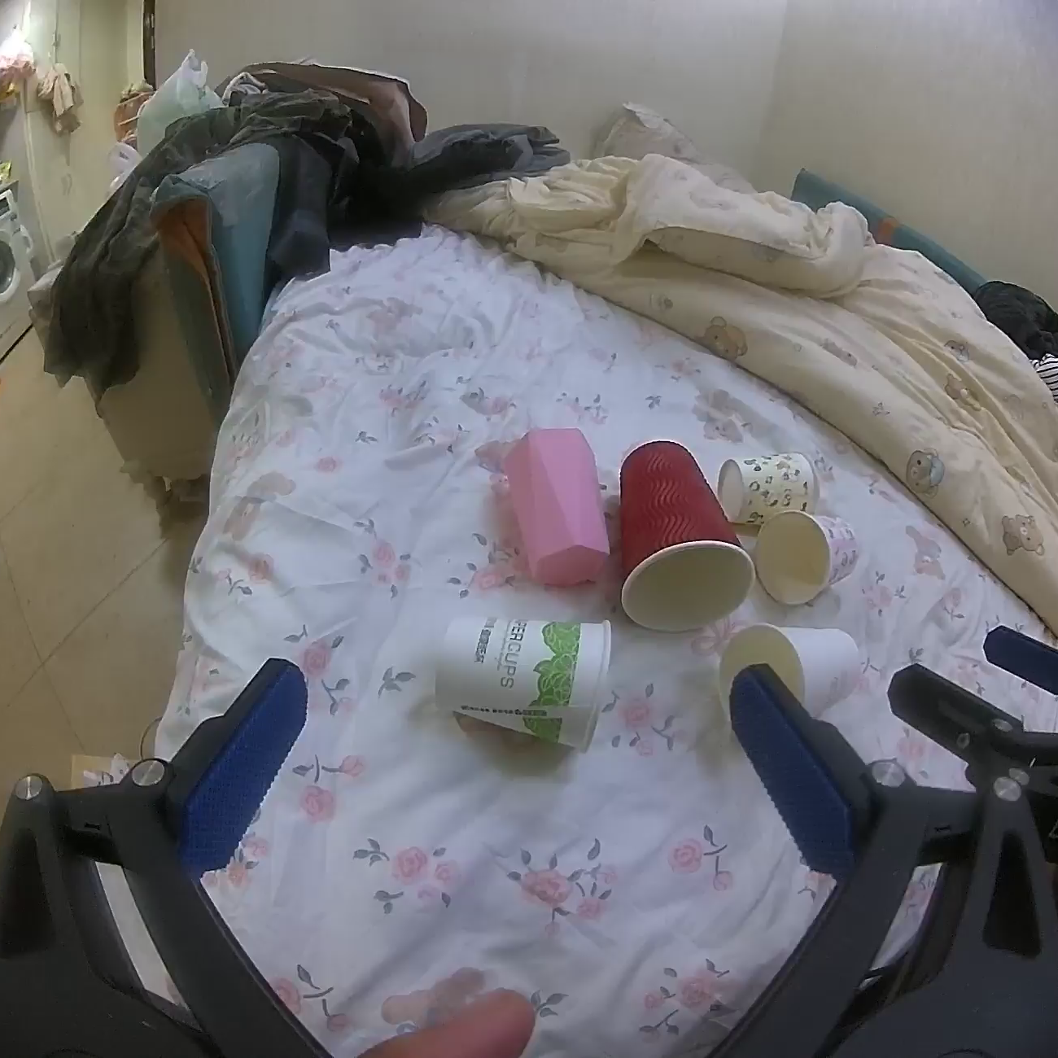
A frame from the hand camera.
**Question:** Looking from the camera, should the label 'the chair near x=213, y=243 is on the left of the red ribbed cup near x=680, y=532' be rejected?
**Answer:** No

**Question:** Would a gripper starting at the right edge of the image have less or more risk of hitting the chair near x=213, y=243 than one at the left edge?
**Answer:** Less

